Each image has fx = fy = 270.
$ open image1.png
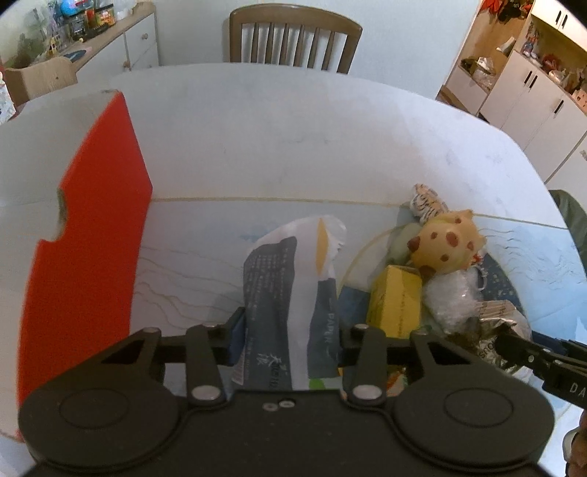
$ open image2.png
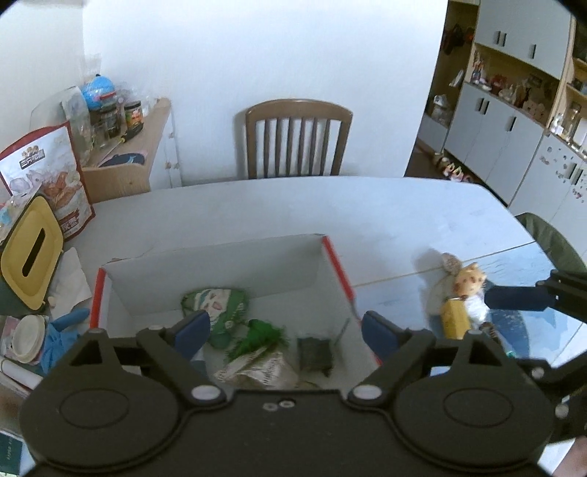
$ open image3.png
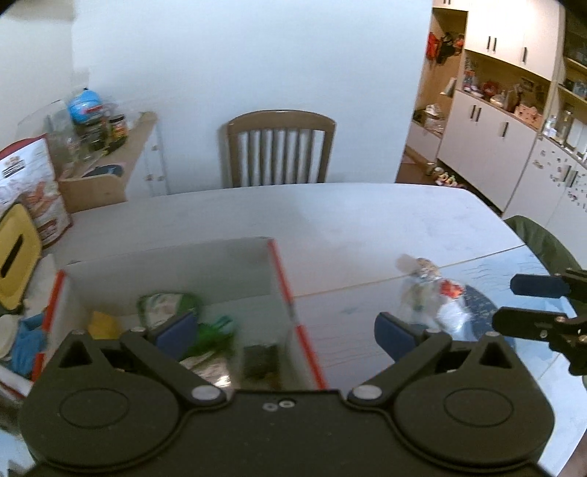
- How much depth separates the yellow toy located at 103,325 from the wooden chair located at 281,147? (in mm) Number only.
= 830
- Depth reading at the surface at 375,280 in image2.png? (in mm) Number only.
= 408
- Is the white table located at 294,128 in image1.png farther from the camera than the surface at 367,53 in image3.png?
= nope
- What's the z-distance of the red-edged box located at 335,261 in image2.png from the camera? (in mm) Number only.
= 294
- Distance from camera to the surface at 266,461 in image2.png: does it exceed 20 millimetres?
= yep
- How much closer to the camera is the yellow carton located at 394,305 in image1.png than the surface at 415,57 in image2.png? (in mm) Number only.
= 799
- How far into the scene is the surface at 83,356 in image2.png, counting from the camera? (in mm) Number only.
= 68
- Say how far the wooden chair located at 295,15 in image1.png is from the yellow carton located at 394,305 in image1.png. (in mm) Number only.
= 919
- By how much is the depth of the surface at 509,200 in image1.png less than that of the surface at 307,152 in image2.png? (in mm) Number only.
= 862
